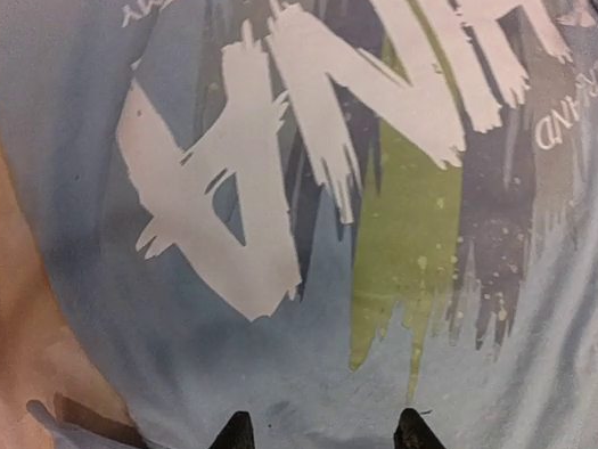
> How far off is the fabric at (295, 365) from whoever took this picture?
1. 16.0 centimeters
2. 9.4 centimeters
1
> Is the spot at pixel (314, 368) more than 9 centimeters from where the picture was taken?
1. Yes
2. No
1
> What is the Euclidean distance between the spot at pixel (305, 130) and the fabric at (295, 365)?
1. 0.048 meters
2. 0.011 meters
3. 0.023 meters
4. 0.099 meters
4
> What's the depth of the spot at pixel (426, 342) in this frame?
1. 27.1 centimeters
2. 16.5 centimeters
2
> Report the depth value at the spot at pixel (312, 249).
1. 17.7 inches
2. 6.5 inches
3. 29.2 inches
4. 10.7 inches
2
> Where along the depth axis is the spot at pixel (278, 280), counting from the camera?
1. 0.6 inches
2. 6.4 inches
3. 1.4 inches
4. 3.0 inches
2
